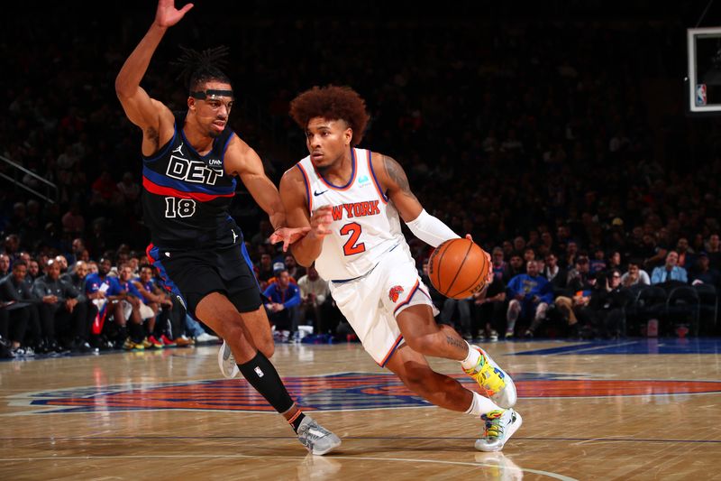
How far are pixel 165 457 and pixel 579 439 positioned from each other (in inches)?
86.8

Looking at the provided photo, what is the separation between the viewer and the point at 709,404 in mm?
6477

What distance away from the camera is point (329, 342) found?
1595cm

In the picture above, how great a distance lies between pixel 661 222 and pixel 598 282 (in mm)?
3117

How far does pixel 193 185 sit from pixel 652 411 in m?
3.28

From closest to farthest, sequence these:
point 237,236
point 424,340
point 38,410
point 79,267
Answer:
point 424,340
point 237,236
point 38,410
point 79,267

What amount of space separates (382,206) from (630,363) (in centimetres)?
589

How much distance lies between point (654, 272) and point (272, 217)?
1106cm

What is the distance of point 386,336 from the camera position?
17.1 ft

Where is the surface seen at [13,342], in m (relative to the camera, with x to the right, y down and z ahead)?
(-4.90, 1.44, 13.41)

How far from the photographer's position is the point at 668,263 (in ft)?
48.2

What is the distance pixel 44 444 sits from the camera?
18.0 ft

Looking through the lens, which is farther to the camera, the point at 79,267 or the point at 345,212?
the point at 79,267

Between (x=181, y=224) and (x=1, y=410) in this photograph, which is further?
(x=1, y=410)

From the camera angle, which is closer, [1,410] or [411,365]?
[411,365]

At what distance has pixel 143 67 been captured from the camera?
5180mm

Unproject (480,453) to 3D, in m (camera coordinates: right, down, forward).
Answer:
(0.61, 1.08, 4.84)

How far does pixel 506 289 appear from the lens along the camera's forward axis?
50.9 ft

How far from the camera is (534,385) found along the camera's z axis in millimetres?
8070

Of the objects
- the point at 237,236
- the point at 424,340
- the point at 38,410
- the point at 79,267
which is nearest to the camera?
the point at 424,340

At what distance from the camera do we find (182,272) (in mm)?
5613

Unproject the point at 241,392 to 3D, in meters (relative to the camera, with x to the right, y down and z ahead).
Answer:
(-1.02, 1.30, 8.15)

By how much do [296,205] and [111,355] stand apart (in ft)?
30.2
